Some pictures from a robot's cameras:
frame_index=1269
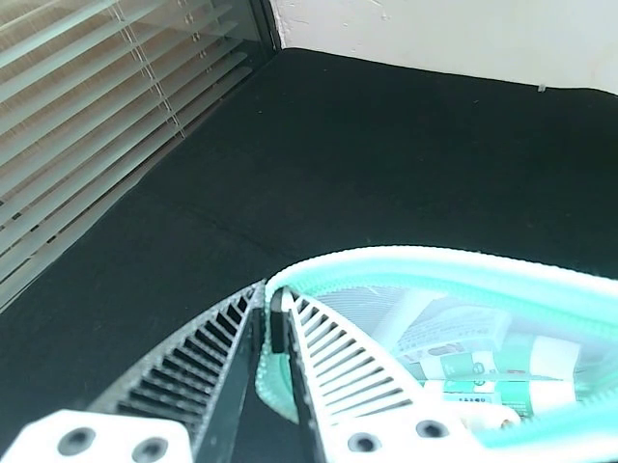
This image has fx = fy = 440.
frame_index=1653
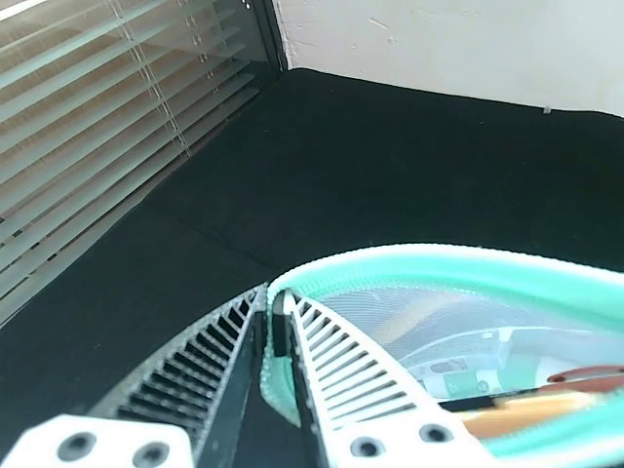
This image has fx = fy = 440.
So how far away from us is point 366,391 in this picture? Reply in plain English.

From where the picture was taken, point 366,391 is about 85 mm away.

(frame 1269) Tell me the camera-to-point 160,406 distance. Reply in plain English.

Relative to the camera, point 160,406 sits at a depth of 82 mm.

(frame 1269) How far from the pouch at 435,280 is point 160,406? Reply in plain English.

The actual distance between point 160,406 and the pouch at 435,280 is close to 89 mm.

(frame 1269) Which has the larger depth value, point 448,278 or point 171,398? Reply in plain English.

Of point 448,278 and point 171,398, the more distant from the viewpoint is point 448,278.

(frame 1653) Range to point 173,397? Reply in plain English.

The estimated depth of point 173,397 from the camera is 88 mm.

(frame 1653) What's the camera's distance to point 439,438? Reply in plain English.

From the lens, point 439,438 is about 76 mm away.

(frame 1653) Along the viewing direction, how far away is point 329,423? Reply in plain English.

The distance from the camera to point 329,423 is 78 mm.

